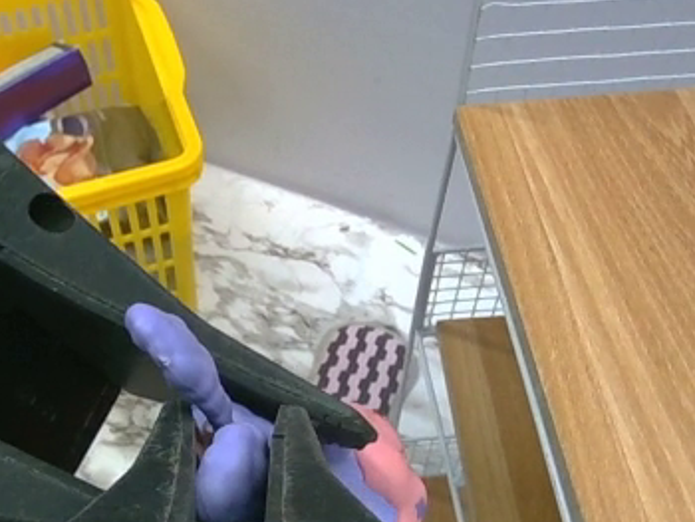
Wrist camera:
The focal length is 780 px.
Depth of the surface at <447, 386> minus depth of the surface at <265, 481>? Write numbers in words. fourteen inches
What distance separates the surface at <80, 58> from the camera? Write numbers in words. twenty-nine inches
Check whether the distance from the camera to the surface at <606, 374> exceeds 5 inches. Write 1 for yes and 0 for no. 1
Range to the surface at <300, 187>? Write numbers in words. thirty-five inches
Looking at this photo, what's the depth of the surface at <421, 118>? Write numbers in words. twenty-nine inches
